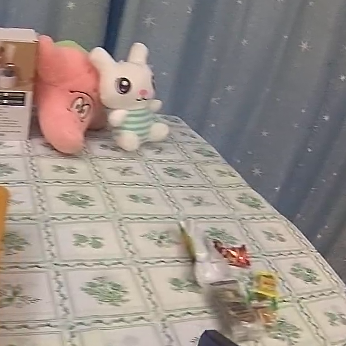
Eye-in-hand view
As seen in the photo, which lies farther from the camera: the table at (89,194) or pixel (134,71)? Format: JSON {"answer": "pixel (134,71)"}
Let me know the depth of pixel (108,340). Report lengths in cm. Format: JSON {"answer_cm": 38.1}
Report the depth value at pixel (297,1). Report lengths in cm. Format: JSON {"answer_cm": 96.2}
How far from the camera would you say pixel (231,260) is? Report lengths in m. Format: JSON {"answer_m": 0.547}
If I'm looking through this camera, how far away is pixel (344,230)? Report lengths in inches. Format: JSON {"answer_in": 51.9}
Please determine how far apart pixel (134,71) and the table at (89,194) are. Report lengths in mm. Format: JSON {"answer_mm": 258}
